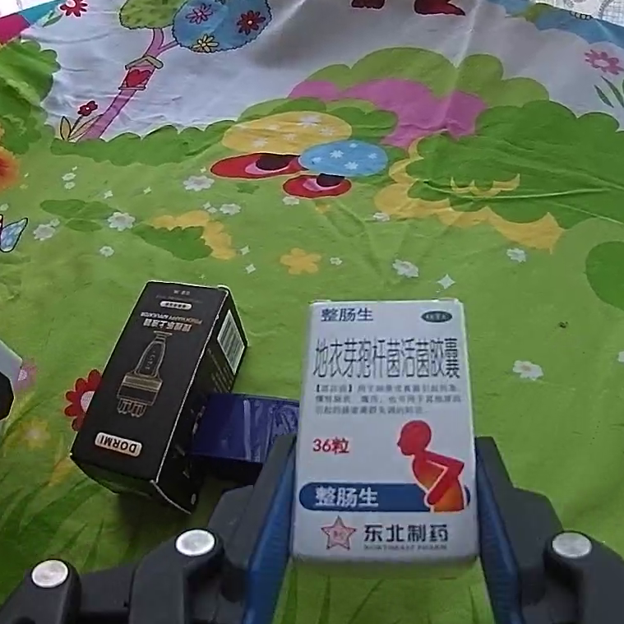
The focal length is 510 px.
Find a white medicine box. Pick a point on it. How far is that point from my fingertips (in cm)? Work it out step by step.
Where the fingertips would meet: at (391, 452), depth ~ 12.9 cm
White medicine box: at (386, 431), depth ~ 11.1 cm
Forward = object depth - fingertip depth = 11.1 - 12.9 = -1.8 cm
Right of the fingertips ~ -0.1 cm
Down from the fingertips ~ -1.0 cm
Straight-line distance = sqrt(forward**2 + right**2 + down**2) = sqrt((-1.8)**2 + (-0.1)**2 + (-1.0)**2) = 2.1 cm
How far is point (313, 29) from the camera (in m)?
0.368
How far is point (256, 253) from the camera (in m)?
0.256
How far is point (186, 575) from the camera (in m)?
0.065
